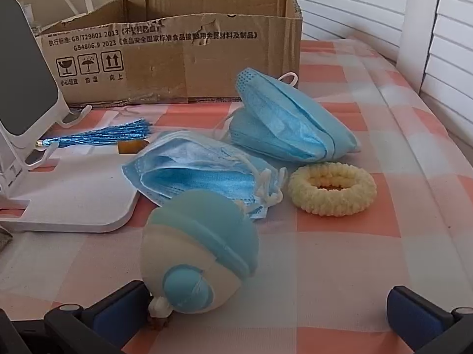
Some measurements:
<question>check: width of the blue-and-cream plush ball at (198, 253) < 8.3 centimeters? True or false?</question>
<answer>True</answer>
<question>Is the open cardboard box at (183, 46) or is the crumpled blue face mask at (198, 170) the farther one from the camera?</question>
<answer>The open cardboard box</answer>
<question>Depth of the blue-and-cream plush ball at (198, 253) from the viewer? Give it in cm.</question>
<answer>12.6 centimeters</answer>
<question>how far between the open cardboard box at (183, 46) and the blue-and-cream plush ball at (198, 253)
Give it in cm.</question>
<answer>22.0 centimeters</answer>
